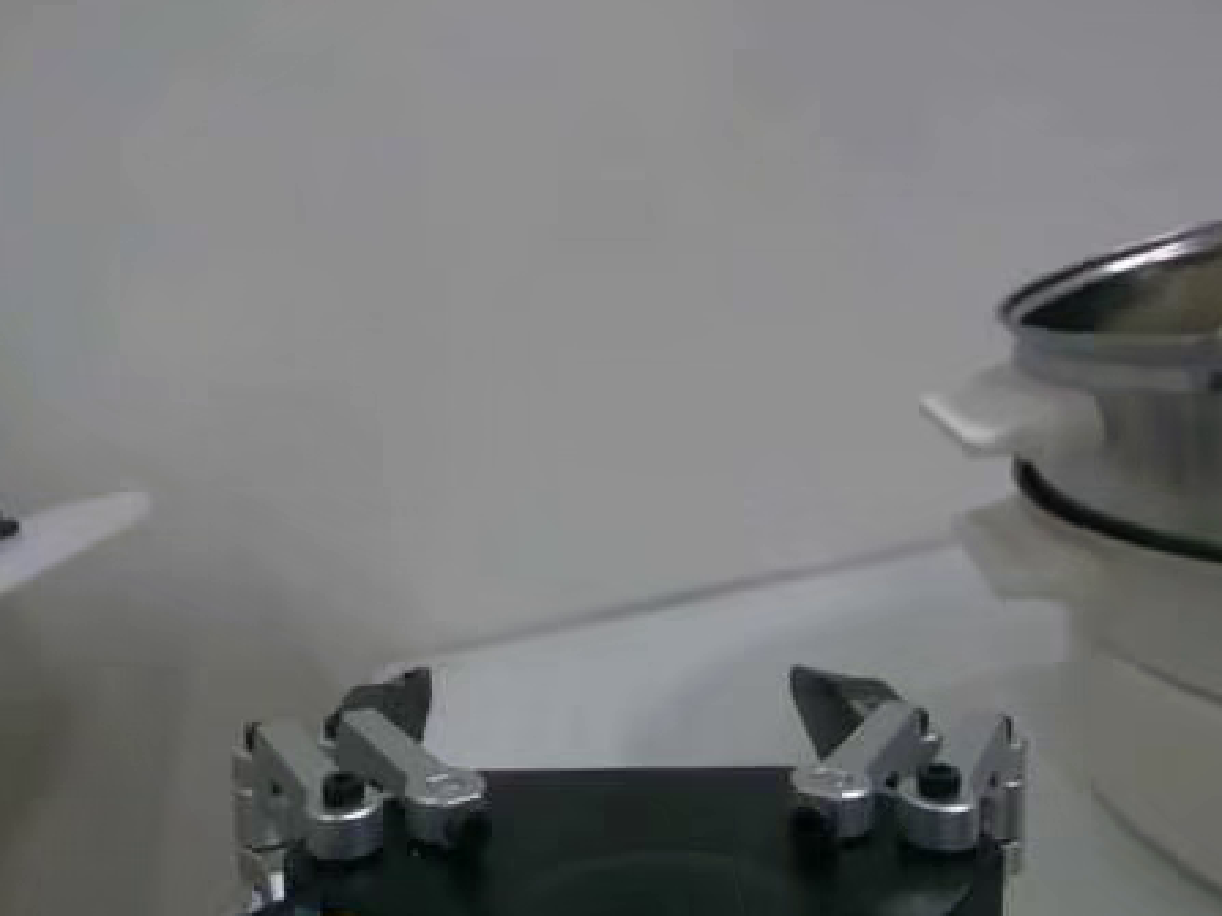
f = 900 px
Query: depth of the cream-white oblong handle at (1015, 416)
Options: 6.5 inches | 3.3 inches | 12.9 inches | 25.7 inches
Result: 12.9 inches
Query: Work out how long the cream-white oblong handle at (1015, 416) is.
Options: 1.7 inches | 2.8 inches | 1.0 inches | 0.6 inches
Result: 2.8 inches
